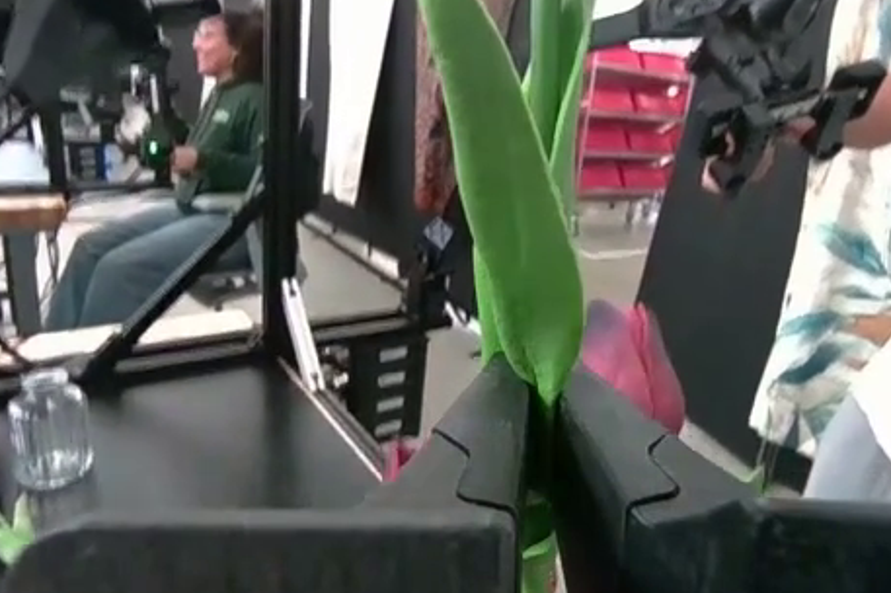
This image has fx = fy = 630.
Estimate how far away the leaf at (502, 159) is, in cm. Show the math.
True size ≈ 1.3 cm
Edge pixels: (456, 169), (542, 151)
Apparent size = √((542 - 456)² + (169 - 151)²) = 88 px
Depth = focal length · true size / apparent size = 630 · 1.3 / 88 = 9.3 cm
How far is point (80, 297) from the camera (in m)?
1.94
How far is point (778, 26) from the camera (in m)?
0.65
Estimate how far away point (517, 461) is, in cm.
6.9
